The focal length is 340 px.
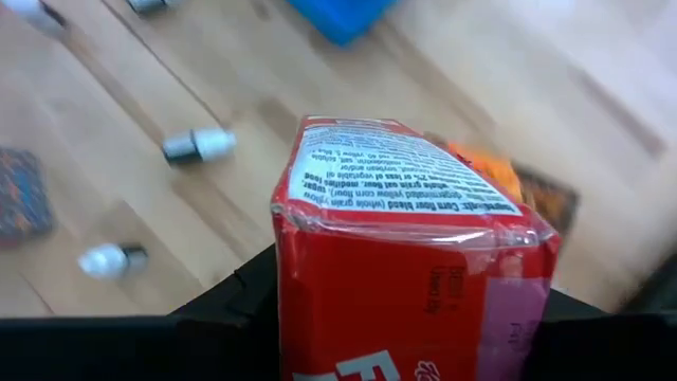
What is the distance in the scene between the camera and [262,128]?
25.1 centimetres

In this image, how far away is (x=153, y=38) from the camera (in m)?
0.259

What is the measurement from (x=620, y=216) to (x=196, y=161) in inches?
12.05

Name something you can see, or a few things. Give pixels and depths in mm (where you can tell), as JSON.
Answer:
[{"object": "orange pouch", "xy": [481, 170]}, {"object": "red carton", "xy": [413, 254], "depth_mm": 51}]

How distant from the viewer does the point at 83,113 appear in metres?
0.254

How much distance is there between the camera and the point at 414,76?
0.253 metres

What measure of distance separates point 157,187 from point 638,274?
346mm

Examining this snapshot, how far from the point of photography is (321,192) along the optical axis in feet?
0.204

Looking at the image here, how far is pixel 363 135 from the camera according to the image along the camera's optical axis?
0.329 feet

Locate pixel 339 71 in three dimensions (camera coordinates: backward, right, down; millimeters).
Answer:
(-254, 3, -89)

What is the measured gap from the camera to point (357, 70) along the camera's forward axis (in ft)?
0.833

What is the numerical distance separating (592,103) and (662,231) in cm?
10.2

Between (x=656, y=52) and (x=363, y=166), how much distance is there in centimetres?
30.7

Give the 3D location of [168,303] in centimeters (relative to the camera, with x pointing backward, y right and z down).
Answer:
(-23.9, -11.7, 7.9)

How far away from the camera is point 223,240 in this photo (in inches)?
9.58
